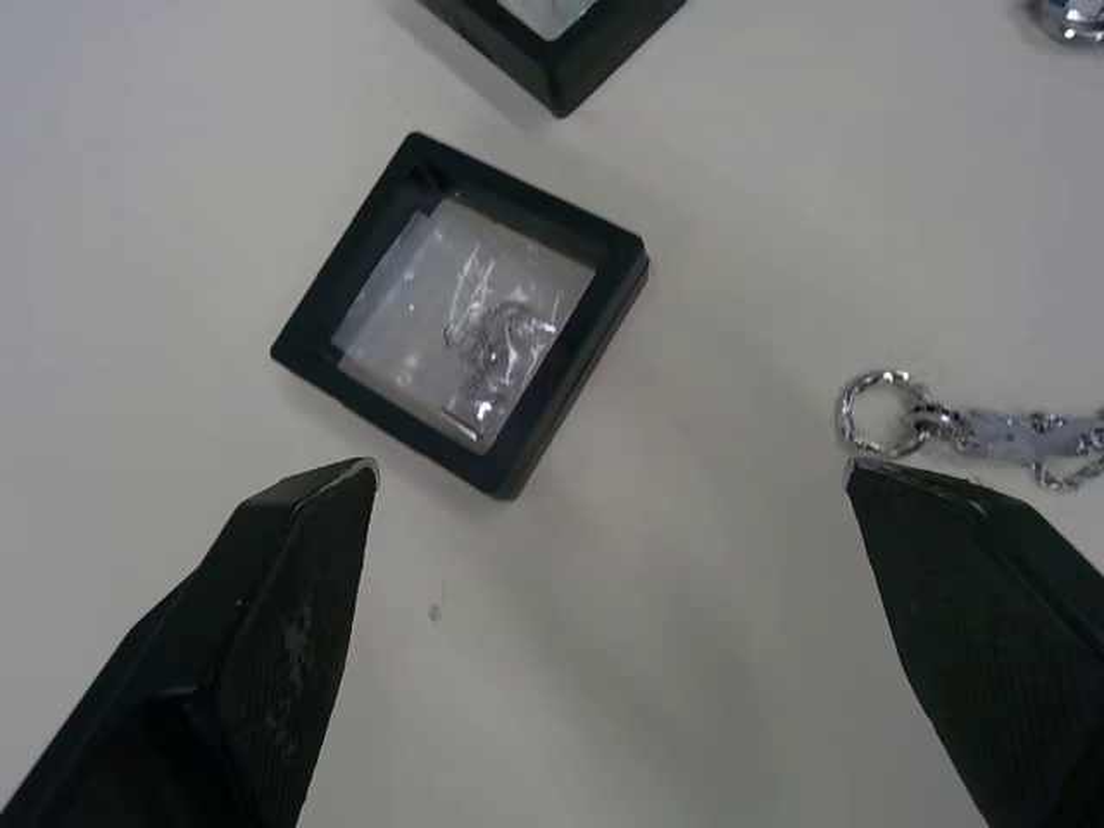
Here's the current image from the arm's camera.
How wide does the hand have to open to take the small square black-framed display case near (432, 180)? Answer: Around 7.2 cm.
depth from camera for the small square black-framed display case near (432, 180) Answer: Around 17.6 cm.
